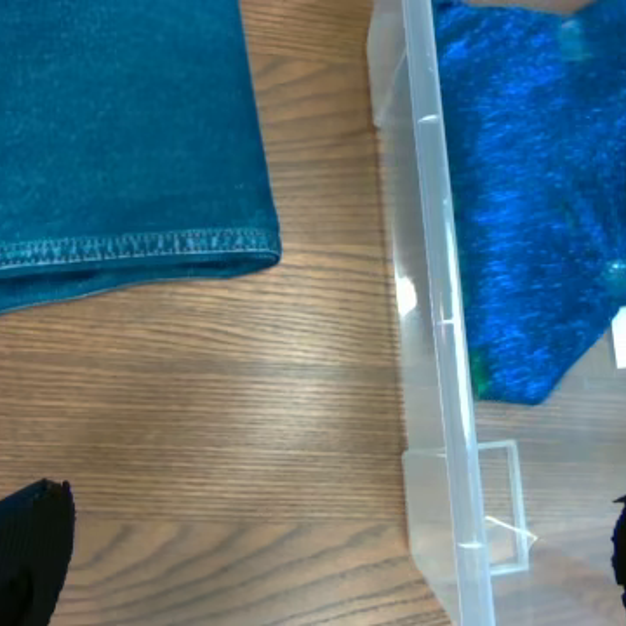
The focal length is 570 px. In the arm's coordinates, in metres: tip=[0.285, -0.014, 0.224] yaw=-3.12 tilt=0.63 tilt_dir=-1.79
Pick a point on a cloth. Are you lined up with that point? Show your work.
Cloth: pixel (599, 192)
Where the gripper would land if it went straight down: (265, 435)
Error right in the image: about 0.191 m
Error up in the image: about 0.146 m
Image right, in the arm's axes = (cos(yaw), sin(yaw)) = (cos(-3.12), sin(-3.12)) = (-1.000, -0.022)
Image up, in the arm's axes = (-sin(yaw), cos(yaw)) = (0.022, -1.000)
Move = error right * image right + error up * image up = 0.191 * (-1.000, -0.022) + 0.146 * (0.022, -1.000) = (-0.188, -0.150) m
Goal = tip + move = (0.285, -0.014) + (-0.188, -0.150) = (0.097, -0.164) m
Length of the move = sqrt((-0.188)^2 + (-0.150)^2) = 0.241 m
Lined up (within 0.02 m)? 0.241 >= 0.02, so no
